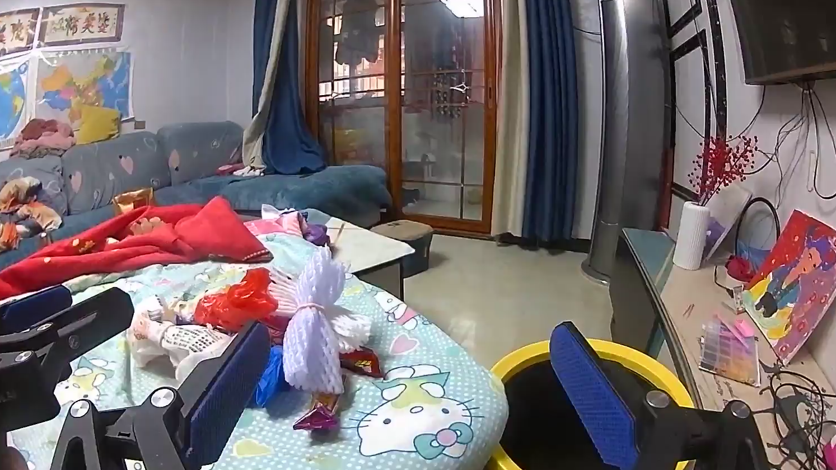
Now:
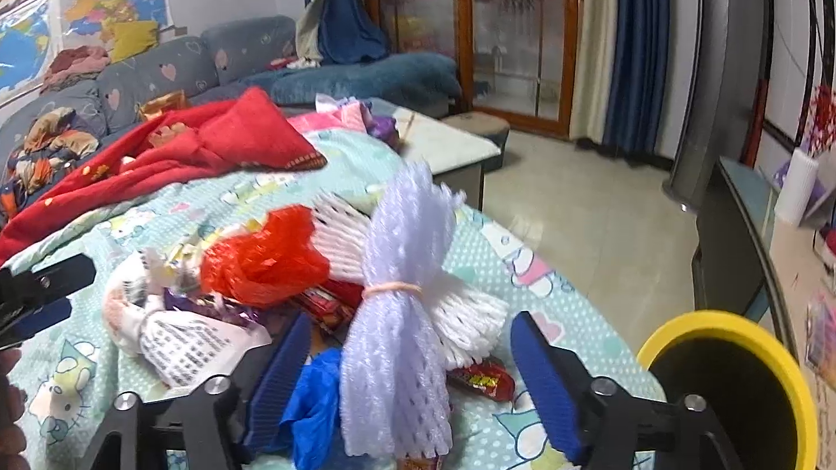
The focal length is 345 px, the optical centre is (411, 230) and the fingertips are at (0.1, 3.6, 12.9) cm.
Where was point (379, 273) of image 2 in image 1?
[303, 299]
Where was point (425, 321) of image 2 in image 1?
[326, 324]
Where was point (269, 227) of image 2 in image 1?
[246, 279]
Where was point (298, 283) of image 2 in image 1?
[261, 311]
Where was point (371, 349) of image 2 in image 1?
[297, 335]
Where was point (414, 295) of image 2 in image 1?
[321, 310]
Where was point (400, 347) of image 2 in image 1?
[312, 332]
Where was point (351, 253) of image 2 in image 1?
[290, 299]
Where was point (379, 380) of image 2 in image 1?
[301, 345]
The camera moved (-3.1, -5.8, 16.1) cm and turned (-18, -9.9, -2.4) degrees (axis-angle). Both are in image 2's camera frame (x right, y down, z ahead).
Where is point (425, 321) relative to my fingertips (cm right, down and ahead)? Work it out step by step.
Match in image 1: (326, 324)
Lens distortion: small
Corrected for the turn = (326, 324) rotated by (18, 9.9, 2.4) degrees = (388, 210)
Disparity in y = 210 − 321 = -111 px
Pixels from centre = 210 − 230 = -20 px
Depth = (focal length × move down − pixels from centre × move ahead) / disparity = (345 × (-5.8) − (-20) × 16.1) / (-111) = (-2001 − (-322)) / (-111) = -1679 / (-111) = 15.1 cm
Right of the camera = (x − centre x) × depth / focal length = (425 − 411) × 15.1 / 345 = 0.6 cm
Down from the camera = (y − centre y) × depth / focal length = (321 − 230) × 15.1 / 345 = 4.0 cm
Offset = (right, down, depth) − fingertips = (0.6, 4.0, 15.1) − (0.1, 3.6, 12.9) = (0.5, 0.4, 2.2) cm
Between the fingers? no
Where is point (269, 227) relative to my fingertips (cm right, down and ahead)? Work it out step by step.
Match in image 1: (246, 279)
Lens distortion: too large to triangulate
Depth ≈ 17.0 cm
Right of the camera ≈ -7.5 cm
Down from the camera ≈ -0.1 cm
Offset = (right, down, depth) − fingertips = (-7.5, -0.1, 17.0) − (0.1, 3.6, 12.9) = (-7.6, -3.7, 4.1) cm
Between the fingers? no
